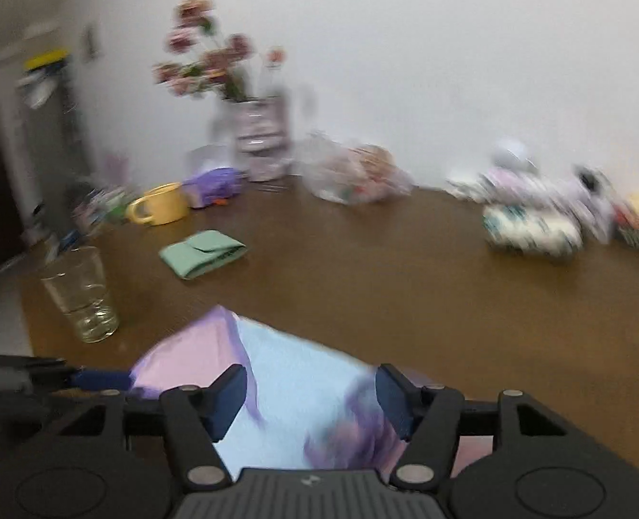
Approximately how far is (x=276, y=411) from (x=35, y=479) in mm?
252

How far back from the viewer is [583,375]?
9.87 inches

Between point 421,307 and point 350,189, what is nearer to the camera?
point 421,307

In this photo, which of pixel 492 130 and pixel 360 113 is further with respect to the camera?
pixel 360 113

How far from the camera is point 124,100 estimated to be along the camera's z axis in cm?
172.3

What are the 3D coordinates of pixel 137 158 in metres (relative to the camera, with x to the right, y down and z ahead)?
(-1.073, -0.615, 1.868)

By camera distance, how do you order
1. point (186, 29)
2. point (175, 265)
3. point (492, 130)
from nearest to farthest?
point (175, 265), point (492, 130), point (186, 29)

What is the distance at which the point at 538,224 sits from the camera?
41.8 cm

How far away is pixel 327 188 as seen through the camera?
751mm

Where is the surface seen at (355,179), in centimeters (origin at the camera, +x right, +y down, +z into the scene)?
(7.2, -16.0, 70.2)

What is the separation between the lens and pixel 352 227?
61.2 centimetres

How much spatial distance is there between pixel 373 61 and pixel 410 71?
9.7 centimetres

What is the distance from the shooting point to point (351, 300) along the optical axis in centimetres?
41.6

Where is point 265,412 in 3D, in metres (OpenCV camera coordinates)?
(-0.045, 0.127, 0.276)

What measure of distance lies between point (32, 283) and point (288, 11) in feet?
3.096

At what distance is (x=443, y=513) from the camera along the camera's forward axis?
4.4cm

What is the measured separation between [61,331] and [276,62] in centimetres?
73.1

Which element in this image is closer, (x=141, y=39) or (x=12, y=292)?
(x=141, y=39)

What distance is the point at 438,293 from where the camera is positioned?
0.404 meters

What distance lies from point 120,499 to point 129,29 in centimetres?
209.3

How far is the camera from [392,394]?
0.103m

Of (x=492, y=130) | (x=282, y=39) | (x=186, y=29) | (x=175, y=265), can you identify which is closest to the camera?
(x=175, y=265)

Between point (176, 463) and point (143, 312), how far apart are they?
1.462 ft
